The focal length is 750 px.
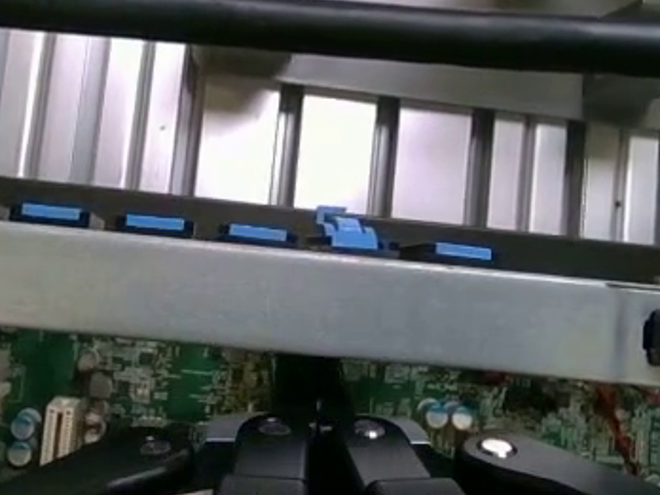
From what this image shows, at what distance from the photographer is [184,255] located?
0.120 metres

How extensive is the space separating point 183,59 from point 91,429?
144 mm

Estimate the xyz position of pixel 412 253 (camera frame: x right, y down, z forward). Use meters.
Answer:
(0.016, 0.001, 0.149)

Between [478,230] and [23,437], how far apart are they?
184 mm

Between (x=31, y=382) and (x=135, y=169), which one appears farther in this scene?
(x=135, y=169)

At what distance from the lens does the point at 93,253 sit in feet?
0.384

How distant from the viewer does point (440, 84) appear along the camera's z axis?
303 mm

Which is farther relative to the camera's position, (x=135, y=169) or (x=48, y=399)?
(x=135, y=169)

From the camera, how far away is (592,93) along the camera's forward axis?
1.009ft

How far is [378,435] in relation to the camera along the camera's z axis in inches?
4.62

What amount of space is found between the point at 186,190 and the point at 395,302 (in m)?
0.180

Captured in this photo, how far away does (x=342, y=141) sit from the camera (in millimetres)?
300

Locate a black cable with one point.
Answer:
(211, 16)

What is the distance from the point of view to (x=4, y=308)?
115mm

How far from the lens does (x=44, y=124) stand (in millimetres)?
280

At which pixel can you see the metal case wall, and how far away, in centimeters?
[211, 277], 12.1 centimeters

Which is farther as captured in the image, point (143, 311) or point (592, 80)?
point (592, 80)

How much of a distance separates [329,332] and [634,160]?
0.240m

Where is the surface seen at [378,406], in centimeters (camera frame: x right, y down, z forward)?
(1.7, 5.8, 28.1)
